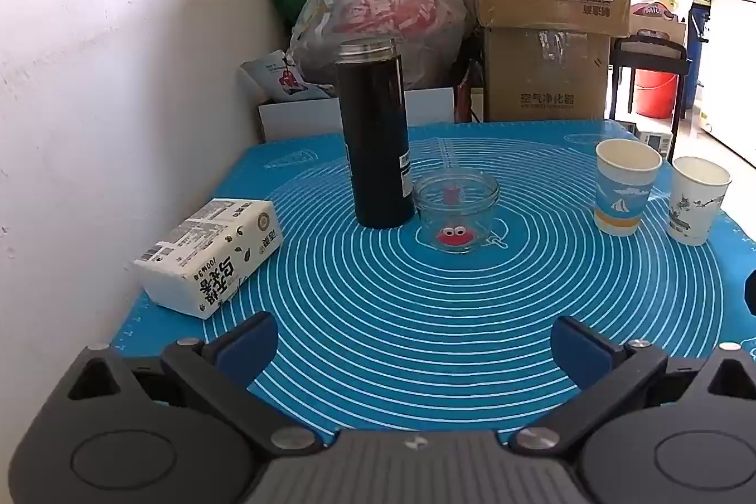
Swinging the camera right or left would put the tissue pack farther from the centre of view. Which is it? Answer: right
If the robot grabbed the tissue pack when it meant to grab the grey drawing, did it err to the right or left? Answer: left
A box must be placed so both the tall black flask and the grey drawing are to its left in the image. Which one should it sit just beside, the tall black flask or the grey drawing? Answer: the grey drawing
